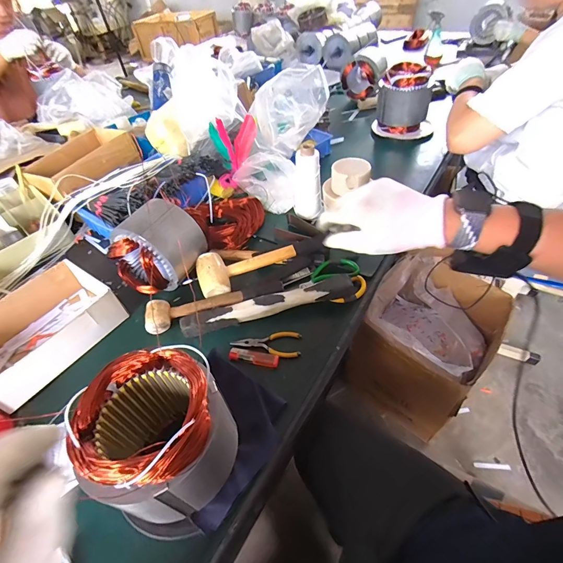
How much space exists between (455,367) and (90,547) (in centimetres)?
78.1

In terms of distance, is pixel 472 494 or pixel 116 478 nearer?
pixel 116 478

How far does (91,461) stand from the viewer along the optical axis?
29.9 cm

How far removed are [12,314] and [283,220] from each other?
0.599m

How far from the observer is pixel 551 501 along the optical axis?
1.012 metres

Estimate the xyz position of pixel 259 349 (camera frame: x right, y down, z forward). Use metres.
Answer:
(-0.038, 0.117, 0.562)

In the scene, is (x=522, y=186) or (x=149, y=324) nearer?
(x=149, y=324)

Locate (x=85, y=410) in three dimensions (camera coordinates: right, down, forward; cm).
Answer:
(-20.6, 13.6, 34.1)

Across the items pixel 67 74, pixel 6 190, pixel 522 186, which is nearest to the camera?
pixel 6 190

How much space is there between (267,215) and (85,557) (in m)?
0.711

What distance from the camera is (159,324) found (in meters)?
0.589

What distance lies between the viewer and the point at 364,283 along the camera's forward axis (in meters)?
0.643

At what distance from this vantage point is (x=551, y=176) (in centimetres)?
96.6

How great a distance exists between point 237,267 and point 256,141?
47.3 centimetres

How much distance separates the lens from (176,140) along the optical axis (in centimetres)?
96.4

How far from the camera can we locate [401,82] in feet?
3.223

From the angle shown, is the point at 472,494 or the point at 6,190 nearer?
the point at 472,494

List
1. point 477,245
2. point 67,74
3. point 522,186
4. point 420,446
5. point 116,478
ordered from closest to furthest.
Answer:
point 116,478, point 477,245, point 522,186, point 420,446, point 67,74

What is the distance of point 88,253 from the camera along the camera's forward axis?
810 millimetres

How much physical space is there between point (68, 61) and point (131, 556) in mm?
2102

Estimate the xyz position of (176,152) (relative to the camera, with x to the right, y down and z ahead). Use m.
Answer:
(-0.312, -0.386, 0.966)

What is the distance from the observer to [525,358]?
52.33 inches

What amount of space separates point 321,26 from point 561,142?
4.694 ft
